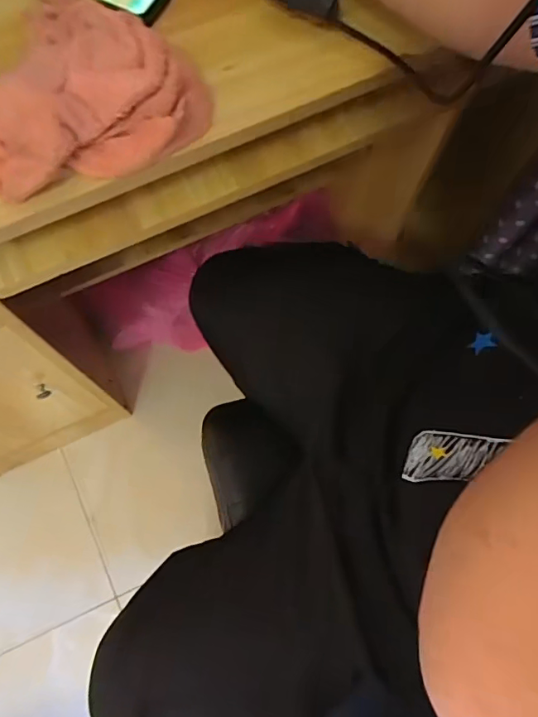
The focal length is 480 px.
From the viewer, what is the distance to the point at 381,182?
783mm

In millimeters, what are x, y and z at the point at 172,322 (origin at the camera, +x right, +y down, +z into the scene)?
(-203, -73, 1000)

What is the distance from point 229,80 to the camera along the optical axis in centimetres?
41.7

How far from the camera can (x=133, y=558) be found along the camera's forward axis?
3.228 ft

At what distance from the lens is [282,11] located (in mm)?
439

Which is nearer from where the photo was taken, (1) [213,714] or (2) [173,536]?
(1) [213,714]

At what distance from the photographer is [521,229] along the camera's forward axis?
758 millimetres

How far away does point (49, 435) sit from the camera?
3.063 feet

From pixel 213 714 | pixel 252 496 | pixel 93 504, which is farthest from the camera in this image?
pixel 93 504

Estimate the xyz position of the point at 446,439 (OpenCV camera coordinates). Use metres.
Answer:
(0.123, 0.057, 0.346)

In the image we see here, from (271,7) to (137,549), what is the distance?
0.946 m

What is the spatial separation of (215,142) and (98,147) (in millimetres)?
95

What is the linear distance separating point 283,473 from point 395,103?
416 millimetres

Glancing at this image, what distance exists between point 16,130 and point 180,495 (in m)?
0.855

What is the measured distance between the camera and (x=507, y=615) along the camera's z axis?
0.173 metres

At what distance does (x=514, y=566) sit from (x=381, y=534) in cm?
25.7

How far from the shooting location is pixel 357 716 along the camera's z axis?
1.205 feet

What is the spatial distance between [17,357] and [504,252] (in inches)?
29.59

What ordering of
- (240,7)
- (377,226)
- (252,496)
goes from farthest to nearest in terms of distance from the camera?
(377,226) > (252,496) > (240,7)

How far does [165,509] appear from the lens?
1.040 m

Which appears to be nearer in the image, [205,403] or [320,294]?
[320,294]

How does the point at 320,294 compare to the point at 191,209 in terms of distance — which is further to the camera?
the point at 320,294

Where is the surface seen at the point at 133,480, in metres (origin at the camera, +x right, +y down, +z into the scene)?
(-0.300, 0.271, 1.037)
